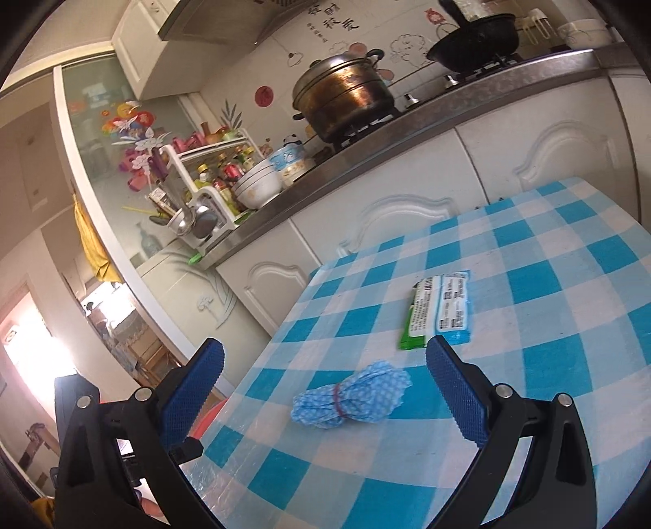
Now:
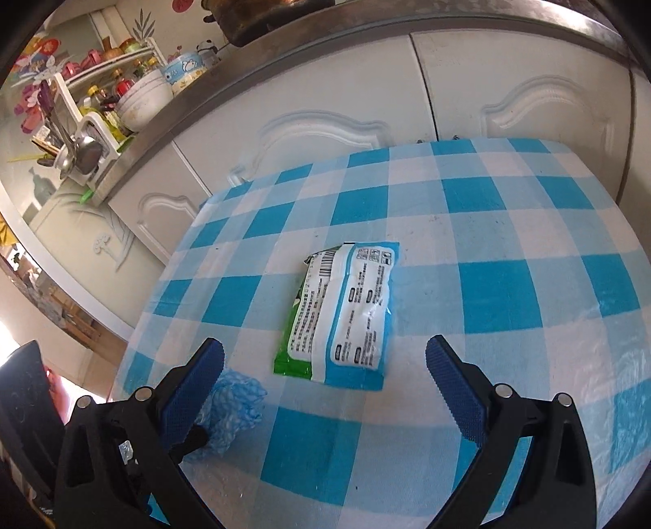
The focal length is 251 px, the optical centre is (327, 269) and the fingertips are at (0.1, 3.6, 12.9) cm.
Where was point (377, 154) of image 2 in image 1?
[449, 222]
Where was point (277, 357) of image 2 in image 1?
[401, 340]
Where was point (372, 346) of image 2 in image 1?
[461, 317]
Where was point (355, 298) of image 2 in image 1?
[448, 297]
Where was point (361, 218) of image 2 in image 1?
[445, 262]
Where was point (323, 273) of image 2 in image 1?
[427, 288]
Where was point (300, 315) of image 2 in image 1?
[415, 312]
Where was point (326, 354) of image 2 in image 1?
[434, 327]
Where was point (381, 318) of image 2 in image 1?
[464, 305]
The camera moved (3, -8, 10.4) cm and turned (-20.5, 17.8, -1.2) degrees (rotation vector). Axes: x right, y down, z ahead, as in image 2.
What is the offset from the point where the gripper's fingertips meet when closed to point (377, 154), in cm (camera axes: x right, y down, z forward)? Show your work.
In image 1: (449, 222)
Lens distortion: too large to triangulate
Depth by eye ~ 30.4 cm
Right of the camera ~ 6.6 cm
Down from the camera ~ -15.3 cm
From the fingertips = (right, down, depth) - fingertips = (6.6, -15.3, 30.4) - (0.1, 3.6, 12.9) = (6.5, -18.9, 17.5) cm
Would the fingertips close on that exact spot? no
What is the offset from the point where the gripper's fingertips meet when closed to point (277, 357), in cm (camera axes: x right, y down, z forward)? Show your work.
In image 1: (401, 340)
Lens distortion: small
With the camera's turn undone = (401, 340) rotated by (20.5, -17.8, 1.2) degrees = (319, 247)
Disparity in y = 247 - 357 = -110 px
Pixels from centre = 247 - 269 = -22 px
Depth = (focal length * move down - pixels from centre * move ahead) / disparity = (251 * (-8) - (-22) * 10.4) / (-110) = (-2008 - (-228.8)) / (-110) = -1779.2 / (-110) = 16.2 cm
Right of the camera ~ -3.4 cm
Down from the camera ~ 6.0 cm
From the fingertips = (right, down, depth) - fingertips = (-3.4, 6.0, 16.2) - (0.1, 3.6, 12.9) = (-3.5, 2.4, 3.3) cm
Would the fingertips close on that exact spot? no
